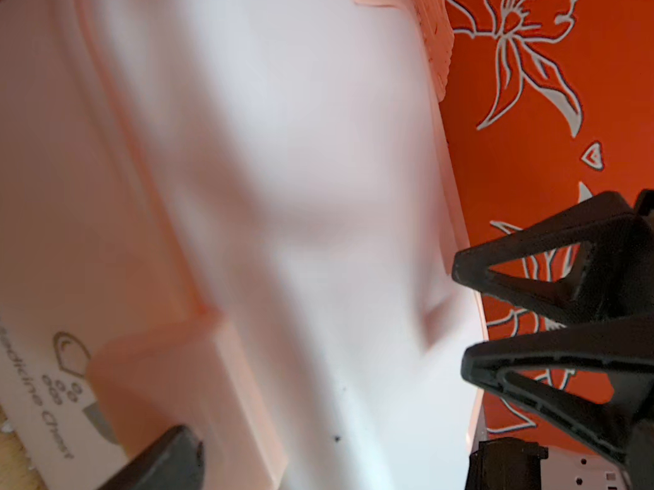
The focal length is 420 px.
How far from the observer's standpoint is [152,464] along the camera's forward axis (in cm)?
9.2

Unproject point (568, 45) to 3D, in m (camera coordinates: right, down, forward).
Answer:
(0.395, -0.306, 0.608)

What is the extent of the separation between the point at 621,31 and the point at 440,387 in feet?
2.228

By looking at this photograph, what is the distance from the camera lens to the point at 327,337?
115 millimetres

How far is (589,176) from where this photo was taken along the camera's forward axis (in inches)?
24.29

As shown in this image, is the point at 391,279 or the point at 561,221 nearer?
the point at 391,279

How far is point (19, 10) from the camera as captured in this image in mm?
111

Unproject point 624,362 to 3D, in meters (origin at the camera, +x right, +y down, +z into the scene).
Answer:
(0.101, 0.038, 0.130)

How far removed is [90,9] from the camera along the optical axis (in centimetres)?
9.7

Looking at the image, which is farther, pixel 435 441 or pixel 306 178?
pixel 435 441

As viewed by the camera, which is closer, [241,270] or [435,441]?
[241,270]

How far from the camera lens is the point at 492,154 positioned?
701mm

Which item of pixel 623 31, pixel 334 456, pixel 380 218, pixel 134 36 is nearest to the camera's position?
pixel 134 36

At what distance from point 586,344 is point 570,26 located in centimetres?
66.8

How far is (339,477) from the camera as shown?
119 mm

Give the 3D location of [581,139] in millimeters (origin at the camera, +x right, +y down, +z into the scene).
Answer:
(417, -162, 616)

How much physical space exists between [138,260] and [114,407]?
3.3 cm

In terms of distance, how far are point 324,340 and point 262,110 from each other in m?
0.056

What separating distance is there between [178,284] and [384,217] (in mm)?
64

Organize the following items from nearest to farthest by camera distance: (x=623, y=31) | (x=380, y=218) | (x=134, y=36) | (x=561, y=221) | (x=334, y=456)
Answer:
1. (x=134, y=36)
2. (x=334, y=456)
3. (x=380, y=218)
4. (x=561, y=221)
5. (x=623, y=31)

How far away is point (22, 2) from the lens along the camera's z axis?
11.0cm

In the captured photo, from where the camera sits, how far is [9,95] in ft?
0.398

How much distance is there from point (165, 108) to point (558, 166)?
0.694 meters
